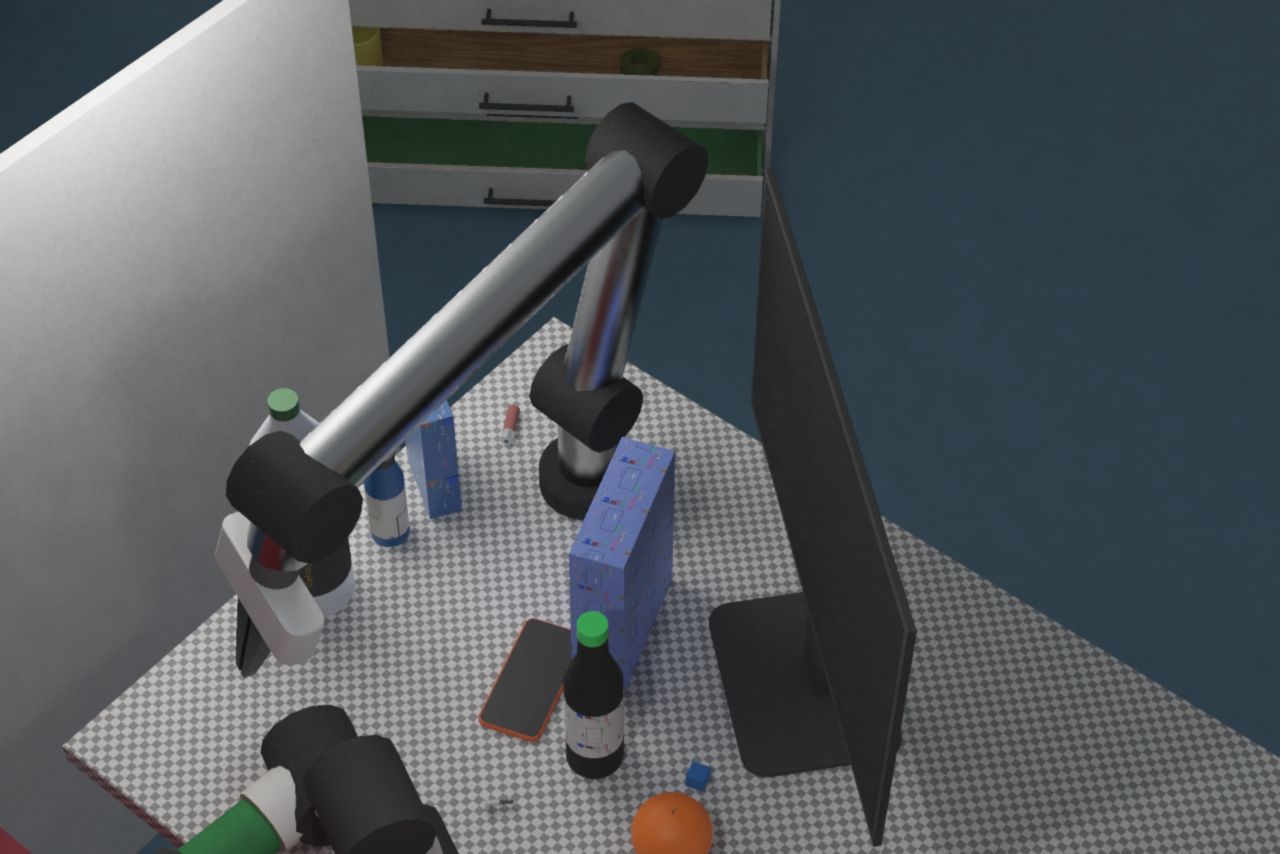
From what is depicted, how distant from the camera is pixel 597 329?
2.426 metres

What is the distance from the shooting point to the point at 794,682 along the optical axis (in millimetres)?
2444

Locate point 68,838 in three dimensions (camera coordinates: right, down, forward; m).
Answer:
(-0.768, 0.553, 3.112)

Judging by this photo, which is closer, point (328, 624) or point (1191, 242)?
point (328, 624)

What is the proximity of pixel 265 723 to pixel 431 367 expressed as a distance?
1.623ft

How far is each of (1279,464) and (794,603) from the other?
152.1 cm

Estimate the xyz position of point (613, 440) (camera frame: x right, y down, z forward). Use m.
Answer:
(-0.029, 0.015, 2.516)

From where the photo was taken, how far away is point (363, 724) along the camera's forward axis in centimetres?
241.9

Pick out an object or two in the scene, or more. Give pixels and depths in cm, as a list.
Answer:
- bottle [593, 702]: 227.1 cm
- monitor [830, 560]: 219.5 cm

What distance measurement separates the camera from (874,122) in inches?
168.41

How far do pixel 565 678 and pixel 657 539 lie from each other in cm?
19.8

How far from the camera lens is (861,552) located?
204.9 cm

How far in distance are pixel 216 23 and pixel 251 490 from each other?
0.680 m

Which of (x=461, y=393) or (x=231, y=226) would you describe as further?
(x=461, y=393)

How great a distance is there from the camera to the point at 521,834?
2.335 metres

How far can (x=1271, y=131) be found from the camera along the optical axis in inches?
168.01

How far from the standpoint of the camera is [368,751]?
6.729ft

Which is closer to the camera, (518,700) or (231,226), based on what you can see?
(518,700)
